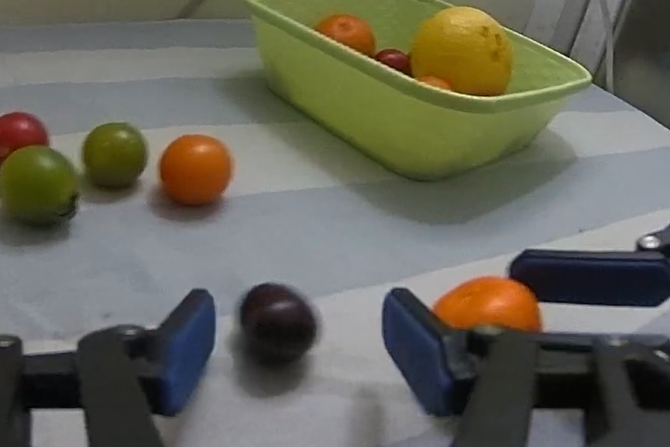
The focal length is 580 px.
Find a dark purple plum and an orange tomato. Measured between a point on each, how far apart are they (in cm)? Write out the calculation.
Dark purple plum: at (279, 322), depth ~ 16.0 cm
Orange tomato: at (195, 169), depth ~ 22.3 cm
Gap in the image plane ~ 5.6 cm
Depth gap = 22.3 - 16.0 = 6.3 cm
Total distance = sqrt(gap in the image plane**2 + depth gap**2) = sqrt(5.6**2 + 6.3**2) = 8.4 cm
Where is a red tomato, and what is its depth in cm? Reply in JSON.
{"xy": [13, 136], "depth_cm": 20.9}
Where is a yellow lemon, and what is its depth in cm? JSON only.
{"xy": [461, 51], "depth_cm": 32.1}
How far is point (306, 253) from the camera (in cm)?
22.3
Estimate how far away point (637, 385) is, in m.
0.083
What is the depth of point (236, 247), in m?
0.218
